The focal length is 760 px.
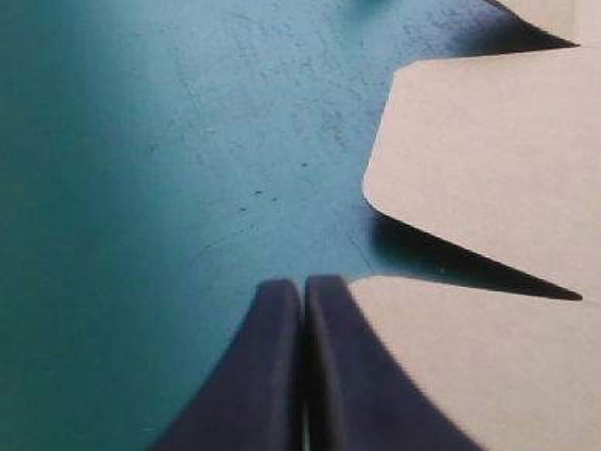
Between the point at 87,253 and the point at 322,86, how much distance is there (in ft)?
0.552

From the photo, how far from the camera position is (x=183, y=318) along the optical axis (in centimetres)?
33.8

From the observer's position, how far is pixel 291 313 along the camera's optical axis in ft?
0.343

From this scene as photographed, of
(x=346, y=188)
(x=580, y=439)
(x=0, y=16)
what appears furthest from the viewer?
(x=0, y=16)

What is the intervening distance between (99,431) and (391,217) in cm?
15.6

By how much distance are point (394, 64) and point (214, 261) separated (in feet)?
0.580

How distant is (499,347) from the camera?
1.008 ft

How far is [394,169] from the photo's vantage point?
0.387 meters

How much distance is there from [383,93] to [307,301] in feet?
1.118

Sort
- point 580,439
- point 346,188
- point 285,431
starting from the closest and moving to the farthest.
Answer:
point 285,431 < point 580,439 < point 346,188

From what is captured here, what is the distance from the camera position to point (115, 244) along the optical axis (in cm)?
37.5

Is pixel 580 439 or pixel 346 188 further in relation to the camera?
pixel 346 188

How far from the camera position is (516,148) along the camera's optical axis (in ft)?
1.272

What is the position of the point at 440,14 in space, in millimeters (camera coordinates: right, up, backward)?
(91, 137, -488)

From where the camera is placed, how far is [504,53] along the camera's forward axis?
45.0 centimetres

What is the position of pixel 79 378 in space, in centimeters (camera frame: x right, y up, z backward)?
(-9.0, -6.2, -32.3)

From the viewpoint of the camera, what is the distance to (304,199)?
0.382m

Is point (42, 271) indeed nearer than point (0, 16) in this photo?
Yes

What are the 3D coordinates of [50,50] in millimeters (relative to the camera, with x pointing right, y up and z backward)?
(-172, 120, -516)

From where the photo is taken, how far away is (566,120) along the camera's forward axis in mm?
397

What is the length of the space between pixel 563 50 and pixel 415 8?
0.104 m

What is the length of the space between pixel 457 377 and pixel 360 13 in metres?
0.284

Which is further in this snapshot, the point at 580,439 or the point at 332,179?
the point at 332,179
